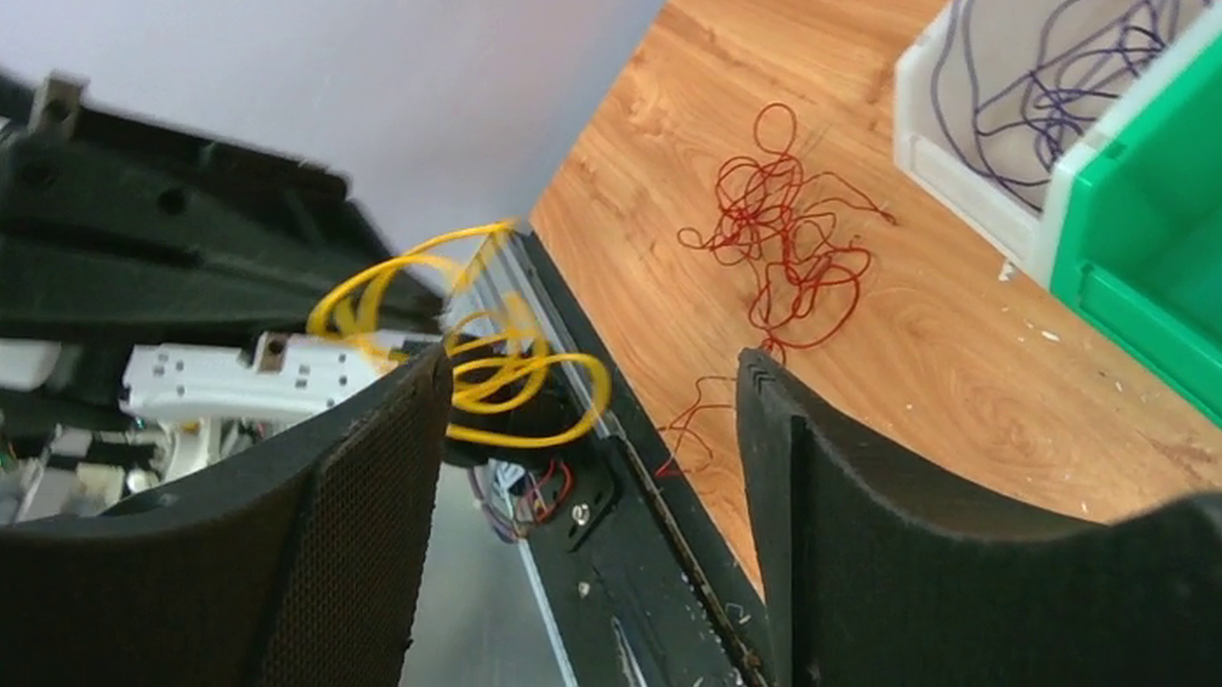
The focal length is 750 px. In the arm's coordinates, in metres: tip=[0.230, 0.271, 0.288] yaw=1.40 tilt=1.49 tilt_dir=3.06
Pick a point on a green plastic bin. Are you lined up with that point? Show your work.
Green plastic bin: pixel (1215, 243)
Spot straight below the gripper: (1098, 565)
Gap right in the image ≈ 0.086 m
Gap up in the image ≈ 0.116 m
Image right, in the arm's axes = (cos(yaw), sin(yaw)) = (cos(1.40), sin(1.40)) = (0.170, 0.985)
Image up, in the arm's axes = (-sin(yaw), cos(yaw)) = (-0.985, 0.170)
Move = gap right × image right + gap up × image up = 0.086 × (0.170, 0.985) + 0.116 × (-0.985, 0.170) = (-0.100, 0.104) m
New position = tip + move = (0.230, 0.271) + (-0.100, 0.104) = (0.130, 0.375) m
Distance to move = √((-0.100)² + 0.104²) = 0.144 m
Lined up (within 0.02 m)? 0.144 ≥ 0.02, so no
